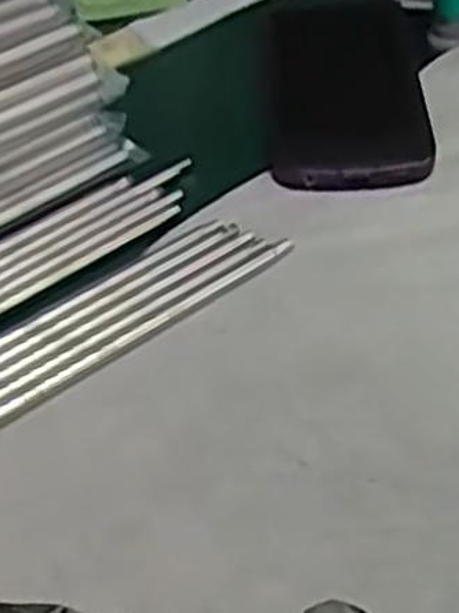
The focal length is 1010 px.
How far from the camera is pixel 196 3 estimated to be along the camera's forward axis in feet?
2.115

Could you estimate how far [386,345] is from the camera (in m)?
0.407

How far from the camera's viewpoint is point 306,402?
0.391m

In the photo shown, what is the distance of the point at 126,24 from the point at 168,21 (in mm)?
25

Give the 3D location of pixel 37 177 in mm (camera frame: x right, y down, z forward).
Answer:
(-87, -58, 484)

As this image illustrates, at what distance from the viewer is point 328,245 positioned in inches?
18.19

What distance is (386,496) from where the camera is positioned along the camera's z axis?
354 mm

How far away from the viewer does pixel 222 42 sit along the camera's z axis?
24.20 inches

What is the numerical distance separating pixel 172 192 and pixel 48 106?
68 mm

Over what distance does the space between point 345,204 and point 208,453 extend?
16.2cm

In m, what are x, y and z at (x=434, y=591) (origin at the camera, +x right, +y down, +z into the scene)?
(0.068, 0.094, 0.324)

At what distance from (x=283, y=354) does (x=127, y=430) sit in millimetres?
71

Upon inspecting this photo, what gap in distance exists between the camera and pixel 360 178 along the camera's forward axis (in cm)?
48.8

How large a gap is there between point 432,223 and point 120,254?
0.466 ft

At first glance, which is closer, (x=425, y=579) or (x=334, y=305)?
(x=425, y=579)

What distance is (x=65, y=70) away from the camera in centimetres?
46.7

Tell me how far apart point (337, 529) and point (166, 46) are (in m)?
0.359

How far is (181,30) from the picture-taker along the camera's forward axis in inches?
24.56

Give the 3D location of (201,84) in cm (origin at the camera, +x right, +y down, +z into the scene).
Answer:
(-1.4, -11.9, 56.7)
